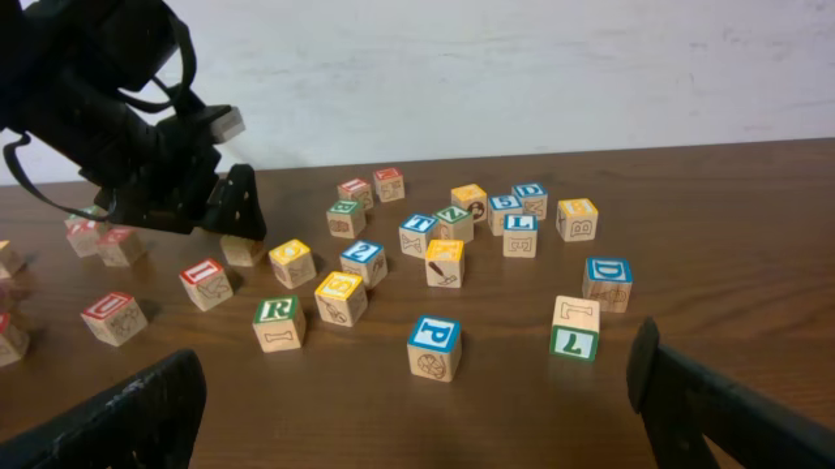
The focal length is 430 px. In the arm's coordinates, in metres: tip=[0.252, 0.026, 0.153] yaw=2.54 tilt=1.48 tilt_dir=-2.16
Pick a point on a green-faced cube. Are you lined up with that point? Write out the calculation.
Green-faced cube: pixel (573, 330)
Where the gripper would land if lowered straight down: below the image
Gap right in the image ≈ 0.092 m
Gap up in the image ≈ 0.149 m
Image right, in the arm's axes = (cos(yaw), sin(yaw)) = (cos(2.54), sin(2.54)) = (-0.824, 0.566)
Image up, in the arm's axes = (-sin(yaw), cos(yaw)) = (-0.566, -0.824)
Move = gap right · image right + gap up · image up = 0.092 · (-0.824, 0.566) + 0.149 · (-0.566, -0.824) = (-0.160, -0.071) m
Target = tip + move = (0.252, 0.026) + (-0.160, -0.071) = (0.092, -0.045) m
Distance to move = √((-0.160)² + (-0.071)²) = 0.175 m
Lined up (within 0.02 m)? 0.175 ≥ 0.02, so no
